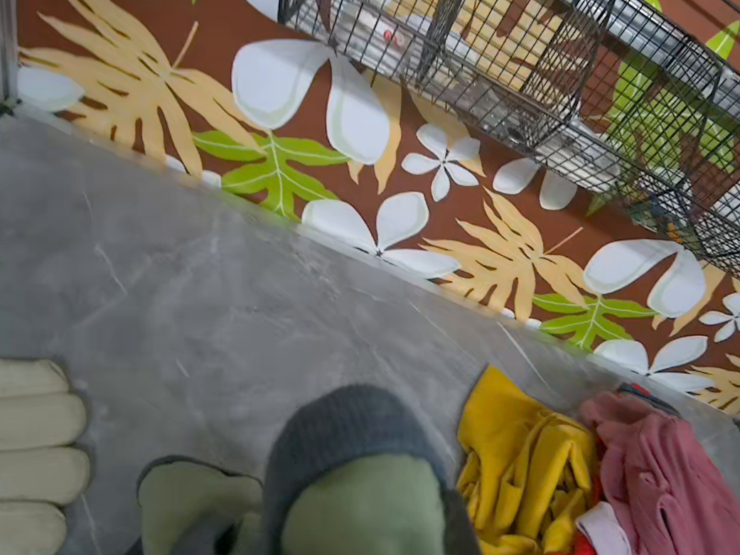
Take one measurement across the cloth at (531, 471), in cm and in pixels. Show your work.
Physical size ≈ 12.9 cm
Edges: (463, 470), (593, 472)
Apparent size = √((593 - 463)² + (472 - 470)²) = 130 px
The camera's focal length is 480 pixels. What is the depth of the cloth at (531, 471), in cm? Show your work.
Depth = focal length · physical size / apparent size = 480 · 12.9 / 130 = 47.6 cm
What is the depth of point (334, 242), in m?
0.656
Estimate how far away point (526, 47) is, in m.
0.495
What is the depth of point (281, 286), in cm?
55.1
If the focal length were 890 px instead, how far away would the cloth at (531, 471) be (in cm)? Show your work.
Depth = focal length · physical size / apparent size = 890 · 12.9 / 130 = 88.3 cm
